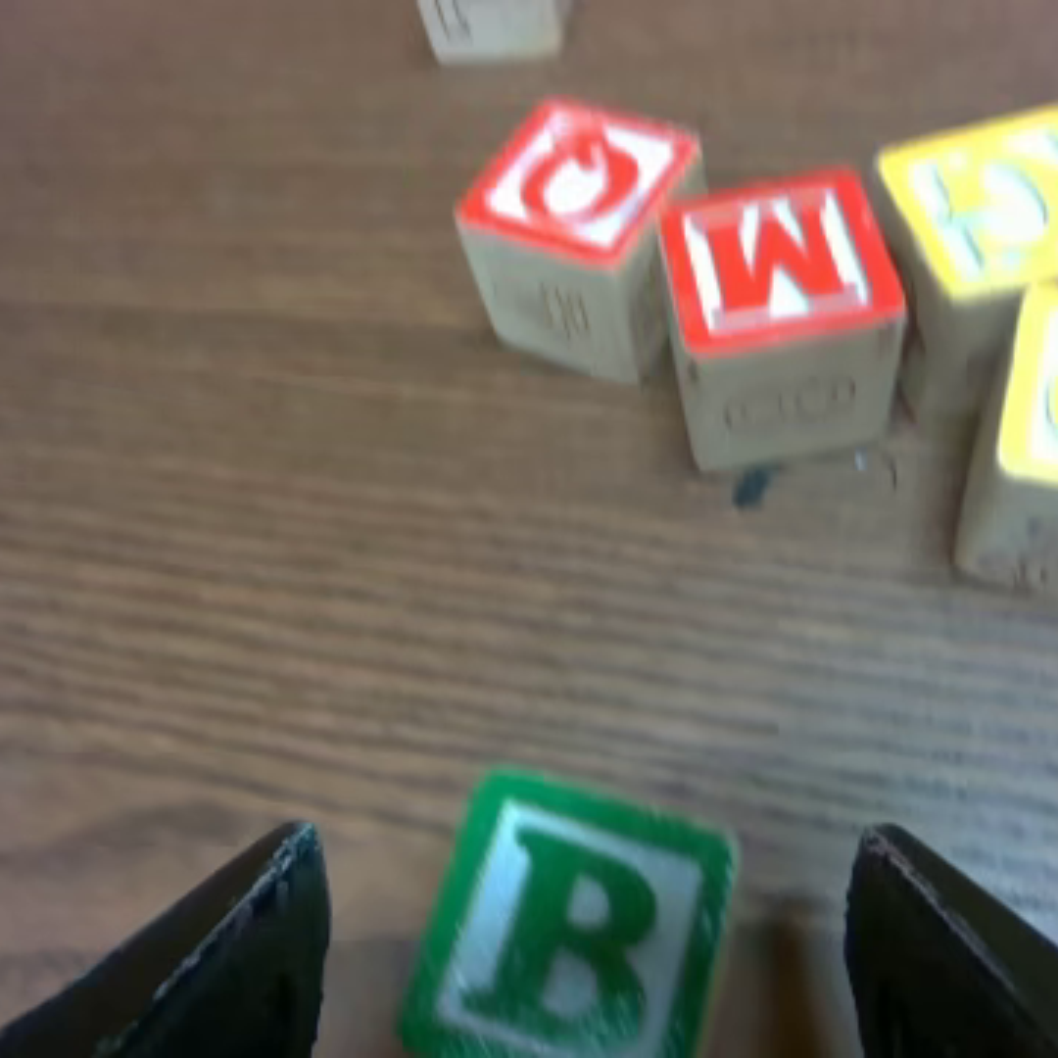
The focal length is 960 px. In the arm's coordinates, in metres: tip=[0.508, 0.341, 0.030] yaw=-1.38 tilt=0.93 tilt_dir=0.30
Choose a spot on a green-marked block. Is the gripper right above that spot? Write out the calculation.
Green-marked block: at (580, 912)
Spot straight below the gripper: (587, 882)
Error right in the image ~ -0.001 m
Error up in the image ~ -0.003 m
Image right, in the arm's axes = (cos(yaw), sin(yaw)) = (cos(-1.38), sin(-1.38)) = (0.190, -0.982)
Image up, in the arm's axes = (-sin(yaw), cos(yaw)) = (0.982, 0.190)
Move = error right * image right + error up * image up = -0.001 * (0.190, -0.982) + (-0.003) * (0.982, 0.190) = (-0.003, 0.000) m
New position = tip + move = (0.508, 0.341) + (-0.003, 0.000) = (0.505, 0.341) m
Length of the move = sqrt((-0.003)**2 + 0.000**2) = 0.003 m
Lined up (within 0.02 m)? 0.003 < 0.02, so yes
